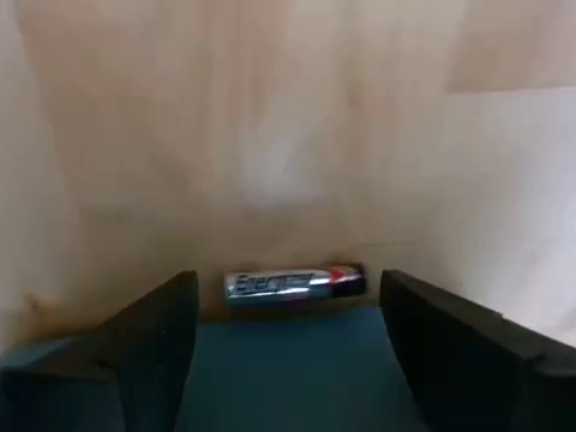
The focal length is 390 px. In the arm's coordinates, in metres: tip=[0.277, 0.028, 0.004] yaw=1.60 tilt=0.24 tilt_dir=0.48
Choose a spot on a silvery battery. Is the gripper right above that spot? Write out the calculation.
Silvery battery: pixel (291, 285)
Where the gripper would land: (285, 257)
Offset right in the picture ≈ 0.002 m
Offset up in the picture ≈ -0.006 m
Picture right, in the arm's axes = (cos(yaw), sin(yaw)) = (cos(1.60), sin(1.60)) = (-0.029, 1.000)
Picture up, in the arm's axes = (-sin(yaw), cos(yaw)) = (-1.000, -0.029)
Move = offset right × picture right + offset up × picture up = 0.002 × (-0.029, 1.000) + (-0.006) × (-1.000, -0.029) = (0.006, 0.002) m
Goal = tip + move = (0.277, 0.028) + (0.006, 0.002) = (0.283, 0.030) m
Length of the move = √(0.006² + 0.002²) = 0.006 m
Lined up (within 0.02 m)? 0.006 < 0.02, so yes
